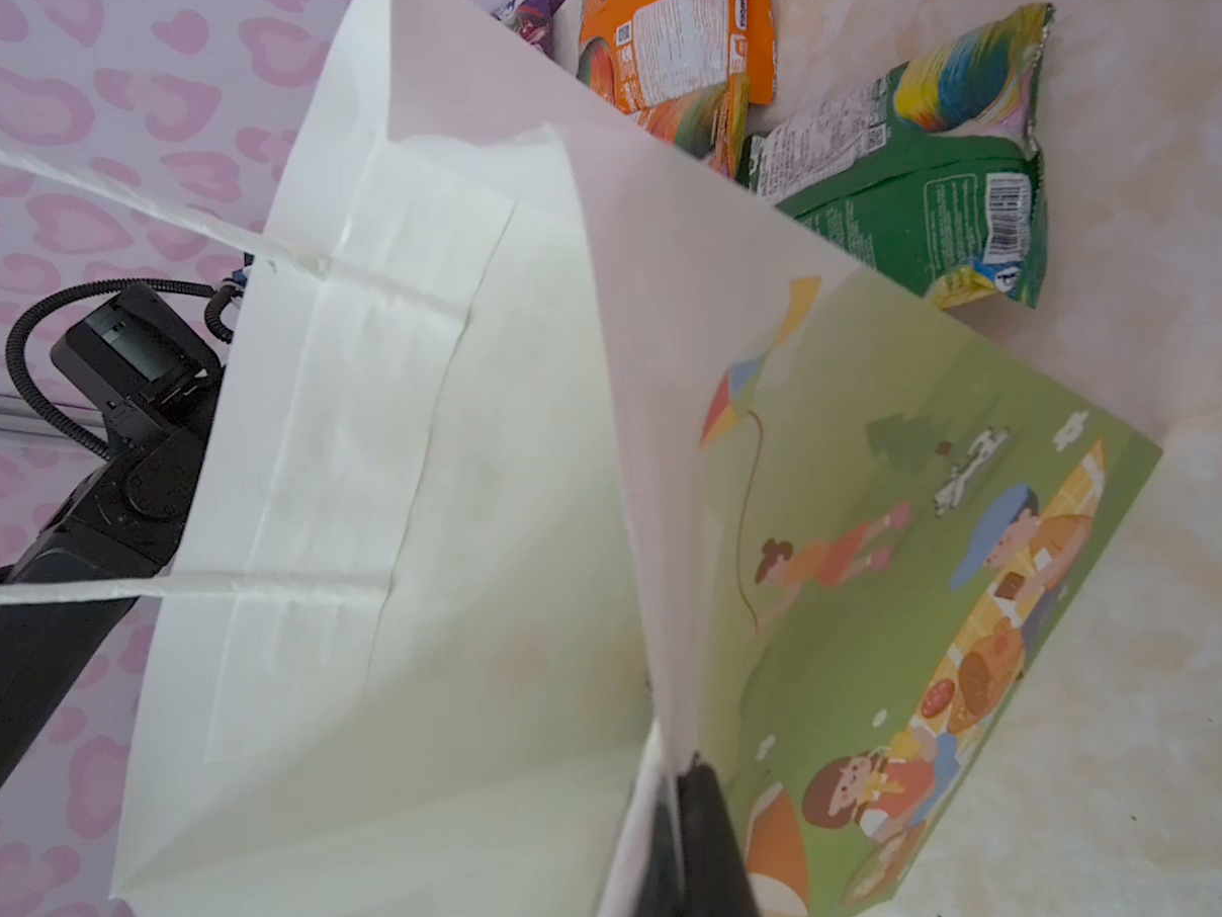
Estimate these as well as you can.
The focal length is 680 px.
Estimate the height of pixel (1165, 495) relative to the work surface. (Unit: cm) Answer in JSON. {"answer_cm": 0.0}
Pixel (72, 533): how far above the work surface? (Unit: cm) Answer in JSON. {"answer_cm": 21.3}
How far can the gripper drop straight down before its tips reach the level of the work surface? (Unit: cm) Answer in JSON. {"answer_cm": 24.0}
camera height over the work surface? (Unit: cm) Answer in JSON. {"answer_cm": 32.4}
